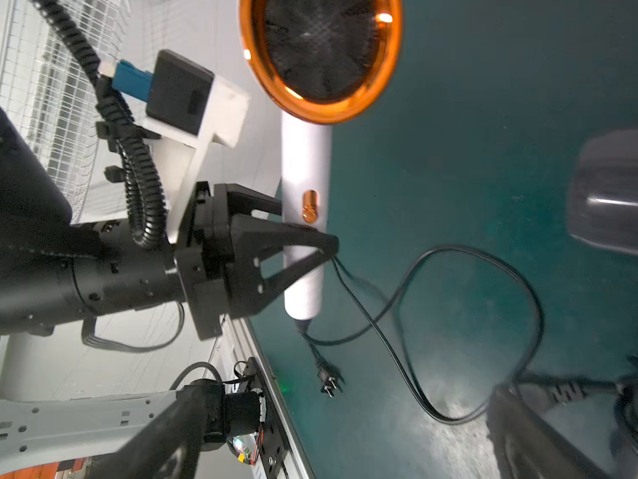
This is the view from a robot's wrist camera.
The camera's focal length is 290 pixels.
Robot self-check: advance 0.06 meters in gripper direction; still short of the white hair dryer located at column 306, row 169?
yes
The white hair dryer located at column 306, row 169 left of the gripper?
yes
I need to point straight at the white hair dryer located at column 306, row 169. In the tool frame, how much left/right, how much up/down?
0.026 meters left, 0.041 meters up
